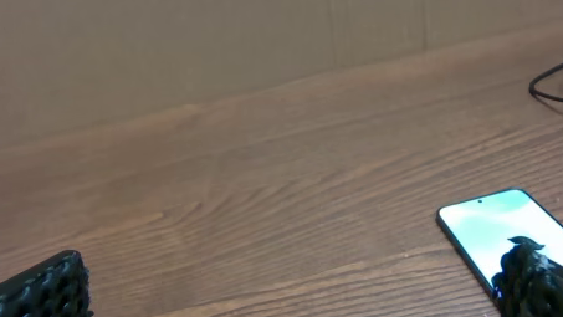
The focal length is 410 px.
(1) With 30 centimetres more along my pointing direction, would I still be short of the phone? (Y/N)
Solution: N.
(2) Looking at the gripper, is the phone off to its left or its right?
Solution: From what I can see, right.
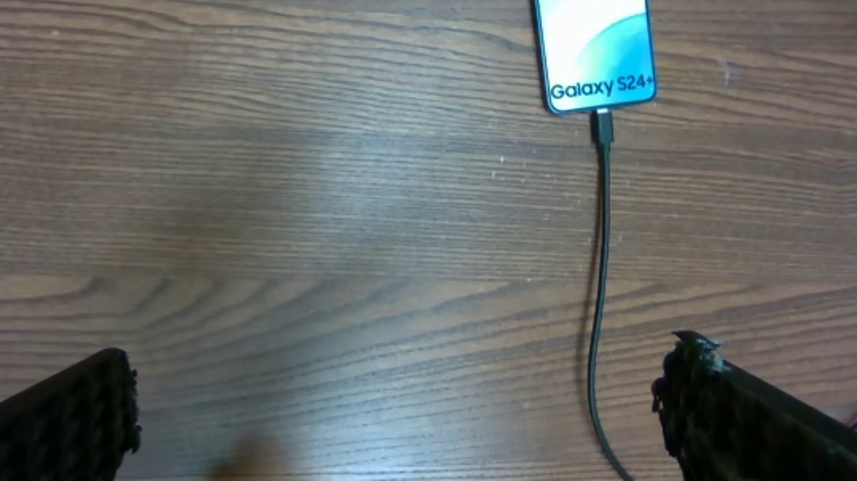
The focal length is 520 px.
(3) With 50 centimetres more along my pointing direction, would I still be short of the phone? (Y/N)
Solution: N.
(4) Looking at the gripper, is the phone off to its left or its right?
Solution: From what I can see, right.
